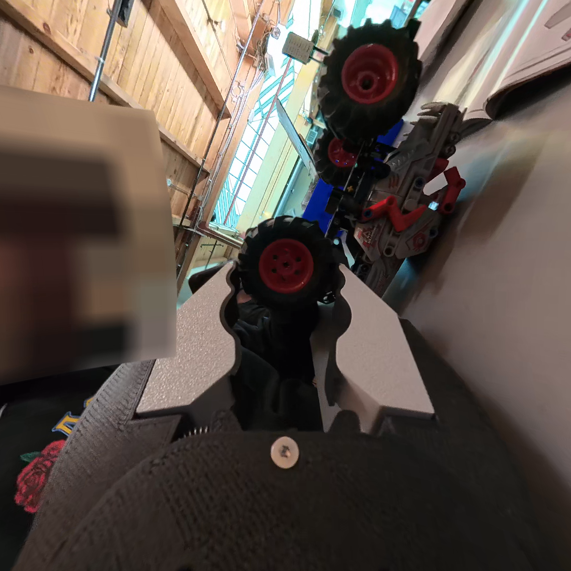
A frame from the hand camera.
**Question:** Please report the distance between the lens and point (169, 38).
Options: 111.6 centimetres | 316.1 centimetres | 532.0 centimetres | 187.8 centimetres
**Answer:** 316.1 centimetres

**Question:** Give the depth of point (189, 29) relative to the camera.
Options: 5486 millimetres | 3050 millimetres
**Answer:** 3050 millimetres

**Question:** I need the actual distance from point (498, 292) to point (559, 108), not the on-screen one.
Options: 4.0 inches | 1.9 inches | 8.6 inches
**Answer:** 4.0 inches

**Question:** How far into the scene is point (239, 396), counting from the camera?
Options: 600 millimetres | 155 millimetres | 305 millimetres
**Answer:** 305 millimetres

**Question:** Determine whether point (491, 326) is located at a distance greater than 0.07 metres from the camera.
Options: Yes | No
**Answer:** Yes

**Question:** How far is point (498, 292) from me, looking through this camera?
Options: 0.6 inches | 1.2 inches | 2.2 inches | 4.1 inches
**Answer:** 4.1 inches

